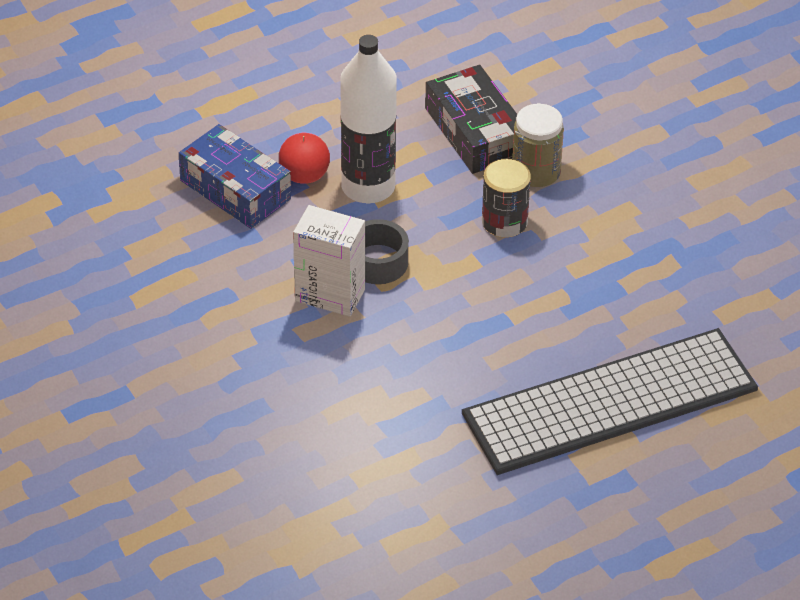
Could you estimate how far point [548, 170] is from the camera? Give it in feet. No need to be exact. It's about 15 feet away.
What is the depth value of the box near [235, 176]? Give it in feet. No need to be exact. The box near [235, 176] sits about 14 feet away.
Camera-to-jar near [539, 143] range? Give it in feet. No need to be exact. Close to 14 feet.
